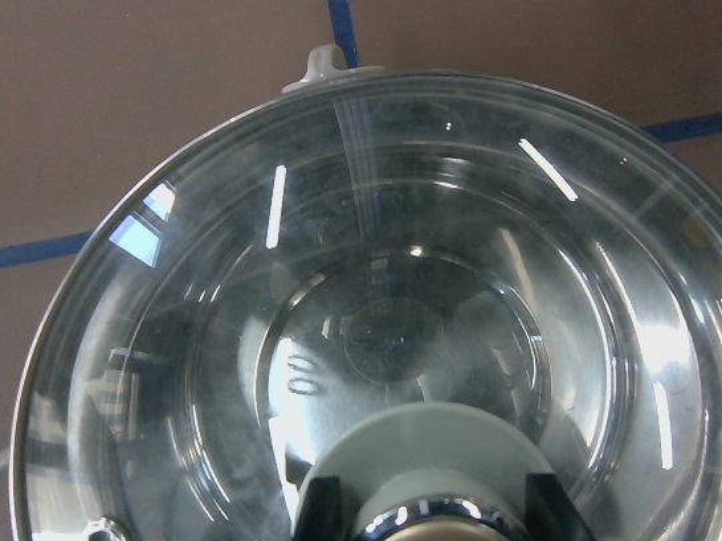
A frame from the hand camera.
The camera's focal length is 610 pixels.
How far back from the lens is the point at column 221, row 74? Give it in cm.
around 30 cm
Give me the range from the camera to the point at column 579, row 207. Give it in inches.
around 8 in
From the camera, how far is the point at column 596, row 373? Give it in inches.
around 10 in
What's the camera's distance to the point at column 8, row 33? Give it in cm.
around 30 cm
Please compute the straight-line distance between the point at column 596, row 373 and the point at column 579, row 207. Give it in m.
around 0.08 m
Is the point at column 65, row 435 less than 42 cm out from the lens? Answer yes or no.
yes
